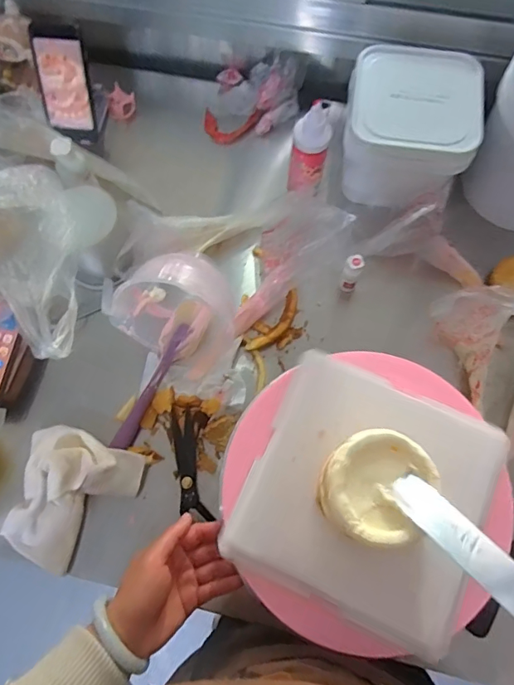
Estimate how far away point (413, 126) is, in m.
0.62
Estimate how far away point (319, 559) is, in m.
0.46
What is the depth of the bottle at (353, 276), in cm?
66.6
